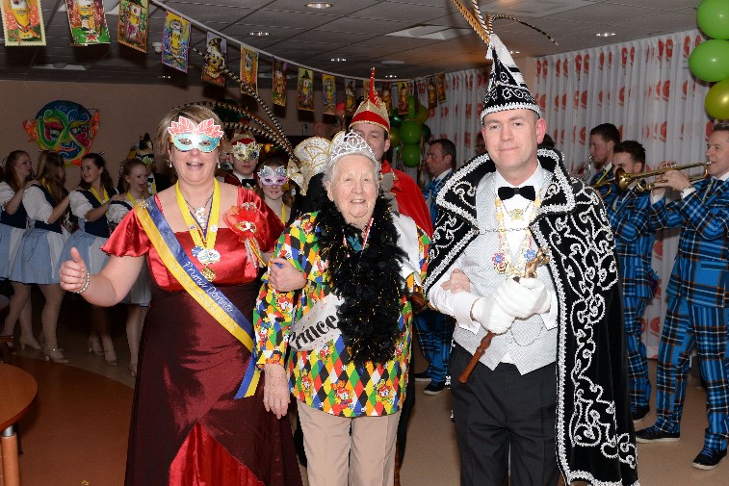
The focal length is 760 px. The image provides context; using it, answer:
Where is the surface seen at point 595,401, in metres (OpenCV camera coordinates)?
(0.73, 0.50, 2.39)

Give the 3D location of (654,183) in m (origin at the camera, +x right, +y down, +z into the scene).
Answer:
(1.76, -0.36, 4.61)

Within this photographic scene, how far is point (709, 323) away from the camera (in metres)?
4.15

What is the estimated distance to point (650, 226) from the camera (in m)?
4.67

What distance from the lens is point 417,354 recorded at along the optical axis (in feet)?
23.2

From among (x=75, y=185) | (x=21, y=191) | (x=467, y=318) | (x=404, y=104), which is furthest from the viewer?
(x=75, y=185)

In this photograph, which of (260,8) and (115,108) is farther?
(115,108)

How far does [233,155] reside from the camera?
15.4ft

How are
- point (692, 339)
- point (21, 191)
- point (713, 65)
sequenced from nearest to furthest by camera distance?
point (692, 339) → point (713, 65) → point (21, 191)

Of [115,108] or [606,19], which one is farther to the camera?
[115,108]

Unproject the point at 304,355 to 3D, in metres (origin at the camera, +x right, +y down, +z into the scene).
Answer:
(-0.21, 0.39, 2.62)

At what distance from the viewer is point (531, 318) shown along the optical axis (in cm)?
240

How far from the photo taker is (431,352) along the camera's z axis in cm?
564

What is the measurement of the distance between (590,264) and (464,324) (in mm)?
437

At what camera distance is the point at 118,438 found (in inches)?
189

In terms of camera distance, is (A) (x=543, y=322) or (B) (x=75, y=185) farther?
(B) (x=75, y=185)

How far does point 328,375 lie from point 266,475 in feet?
1.83

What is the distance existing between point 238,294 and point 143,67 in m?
7.38

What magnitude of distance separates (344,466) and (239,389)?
46cm

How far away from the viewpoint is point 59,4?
5.71 metres

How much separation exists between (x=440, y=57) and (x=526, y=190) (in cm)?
607

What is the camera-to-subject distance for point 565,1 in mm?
5435

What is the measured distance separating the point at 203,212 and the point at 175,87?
9325mm
